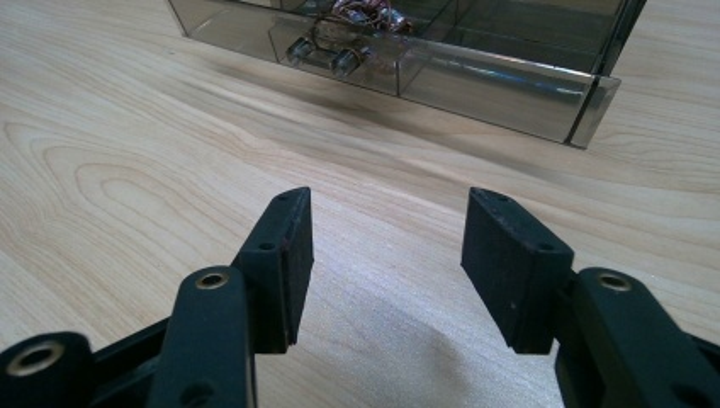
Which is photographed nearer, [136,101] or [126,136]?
[126,136]

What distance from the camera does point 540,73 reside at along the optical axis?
127mm

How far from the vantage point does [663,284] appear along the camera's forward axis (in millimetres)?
130

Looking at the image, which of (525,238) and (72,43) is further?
(72,43)

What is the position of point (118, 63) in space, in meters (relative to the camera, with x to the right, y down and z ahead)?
(-0.171, -0.099, 0.260)

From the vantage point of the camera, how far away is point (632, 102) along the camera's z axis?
0.204 metres

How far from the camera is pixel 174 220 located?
0.520ft

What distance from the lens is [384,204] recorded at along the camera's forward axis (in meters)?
0.160

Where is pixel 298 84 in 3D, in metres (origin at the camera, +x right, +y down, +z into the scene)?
(-0.038, -0.075, 0.230)

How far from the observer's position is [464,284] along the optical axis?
0.133 meters

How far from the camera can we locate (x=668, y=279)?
5.16 inches

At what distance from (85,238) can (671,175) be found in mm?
257

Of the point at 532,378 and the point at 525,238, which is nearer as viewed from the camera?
the point at 525,238

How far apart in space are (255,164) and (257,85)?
7.5cm

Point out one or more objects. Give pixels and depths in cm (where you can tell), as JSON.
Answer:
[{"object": "drawer", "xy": [476, 72], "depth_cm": 14.1}, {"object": "clear handle", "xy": [330, 55]}]

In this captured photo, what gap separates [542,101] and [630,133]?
0.088m

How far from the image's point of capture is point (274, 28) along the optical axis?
0.585 feet

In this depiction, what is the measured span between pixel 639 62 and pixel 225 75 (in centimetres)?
26.7
